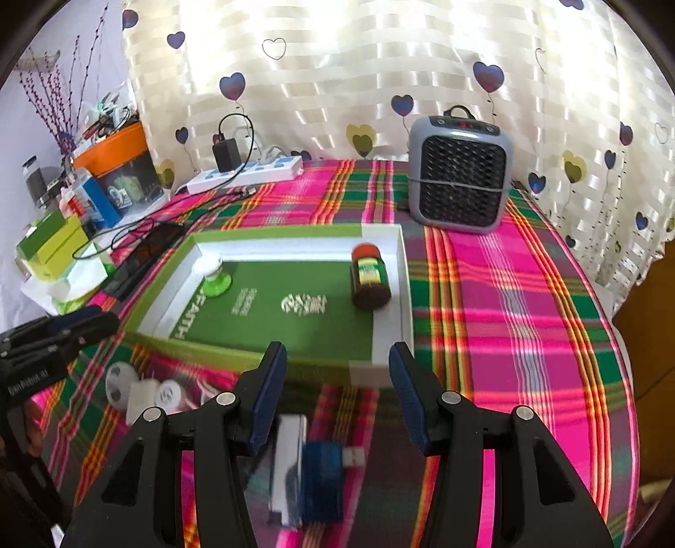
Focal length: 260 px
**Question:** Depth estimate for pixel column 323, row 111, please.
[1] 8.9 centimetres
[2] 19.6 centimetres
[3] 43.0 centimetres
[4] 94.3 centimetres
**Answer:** 3

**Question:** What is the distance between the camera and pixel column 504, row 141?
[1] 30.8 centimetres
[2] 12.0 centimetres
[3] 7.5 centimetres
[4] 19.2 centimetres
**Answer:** 4

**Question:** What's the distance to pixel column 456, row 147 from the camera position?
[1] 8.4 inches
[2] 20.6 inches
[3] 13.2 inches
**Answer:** 1

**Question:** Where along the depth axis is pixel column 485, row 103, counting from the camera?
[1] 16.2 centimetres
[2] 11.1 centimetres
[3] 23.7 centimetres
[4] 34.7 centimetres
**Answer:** 4

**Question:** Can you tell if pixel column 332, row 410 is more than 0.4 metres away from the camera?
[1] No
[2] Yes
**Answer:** 1

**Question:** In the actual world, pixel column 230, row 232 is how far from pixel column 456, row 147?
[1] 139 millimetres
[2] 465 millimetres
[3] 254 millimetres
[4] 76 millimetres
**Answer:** 3

